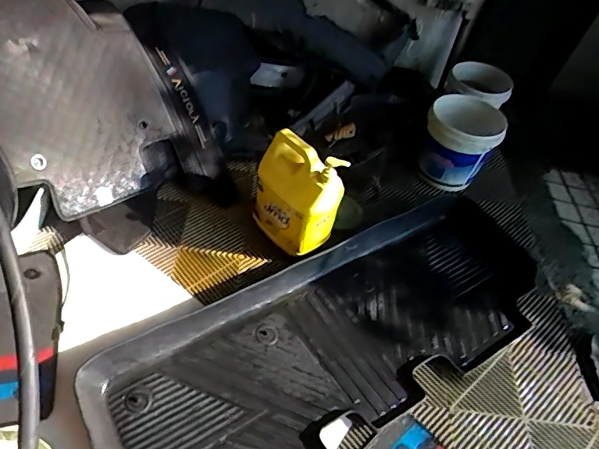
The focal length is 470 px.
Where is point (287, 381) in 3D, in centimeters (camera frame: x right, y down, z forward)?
(-3.4, 41.8, 124.4)

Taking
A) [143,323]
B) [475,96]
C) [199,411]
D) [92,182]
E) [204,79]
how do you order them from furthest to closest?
[475,96] > [204,79] > [92,182] > [143,323] > [199,411]

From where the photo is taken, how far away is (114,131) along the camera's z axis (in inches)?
58.42

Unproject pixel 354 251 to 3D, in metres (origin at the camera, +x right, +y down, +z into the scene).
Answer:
(0.185, 0.093, 1.600)

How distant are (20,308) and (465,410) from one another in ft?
4.012

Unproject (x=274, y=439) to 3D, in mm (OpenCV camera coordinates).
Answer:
(-62, 526, 1141)

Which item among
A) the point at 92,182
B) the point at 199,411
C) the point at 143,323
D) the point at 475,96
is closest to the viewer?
the point at 199,411

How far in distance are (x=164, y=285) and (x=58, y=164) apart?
1.607 ft

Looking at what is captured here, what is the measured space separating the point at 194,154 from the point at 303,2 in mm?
843

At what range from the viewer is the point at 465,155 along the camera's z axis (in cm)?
187.0

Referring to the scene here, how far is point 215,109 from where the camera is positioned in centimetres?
163.5

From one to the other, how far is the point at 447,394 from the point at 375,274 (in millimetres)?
419

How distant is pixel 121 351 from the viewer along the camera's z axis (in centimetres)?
116.2

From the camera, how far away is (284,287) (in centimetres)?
141.7

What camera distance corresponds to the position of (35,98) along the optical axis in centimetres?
136.8

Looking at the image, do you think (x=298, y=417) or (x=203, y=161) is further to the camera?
(x=203, y=161)

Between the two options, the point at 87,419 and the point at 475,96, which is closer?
the point at 87,419

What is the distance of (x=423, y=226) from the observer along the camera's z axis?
5.581ft

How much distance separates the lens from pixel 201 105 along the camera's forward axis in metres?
1.622

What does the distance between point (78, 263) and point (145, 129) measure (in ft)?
1.615

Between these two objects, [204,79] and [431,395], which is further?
[204,79]

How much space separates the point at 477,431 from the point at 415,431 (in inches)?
7.20

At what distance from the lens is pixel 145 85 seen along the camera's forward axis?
5.007 feet
